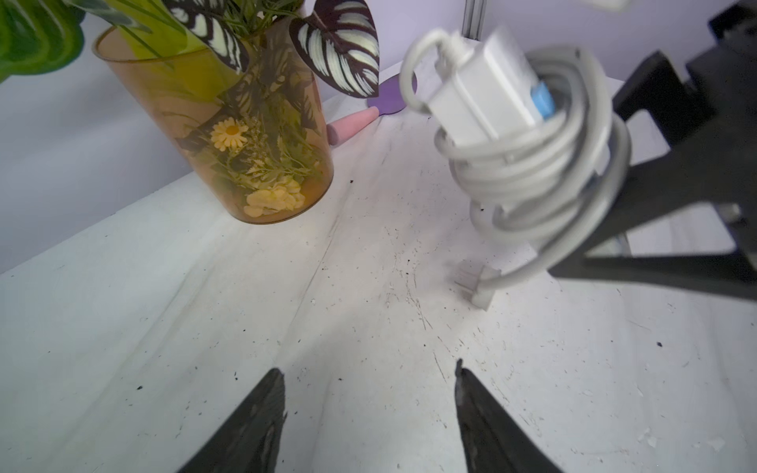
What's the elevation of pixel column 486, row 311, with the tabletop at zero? 0.0 in
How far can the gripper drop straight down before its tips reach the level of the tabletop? 4.6 in
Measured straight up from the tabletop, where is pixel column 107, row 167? 1.7 in
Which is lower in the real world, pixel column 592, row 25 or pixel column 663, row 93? pixel column 592, row 25
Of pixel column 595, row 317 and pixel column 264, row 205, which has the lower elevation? pixel column 595, row 317
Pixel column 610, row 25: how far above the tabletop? 1.5 in
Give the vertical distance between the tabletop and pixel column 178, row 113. 5.0 in
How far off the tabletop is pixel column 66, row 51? 7.4 in
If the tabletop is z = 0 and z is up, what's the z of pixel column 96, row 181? 1.4 in
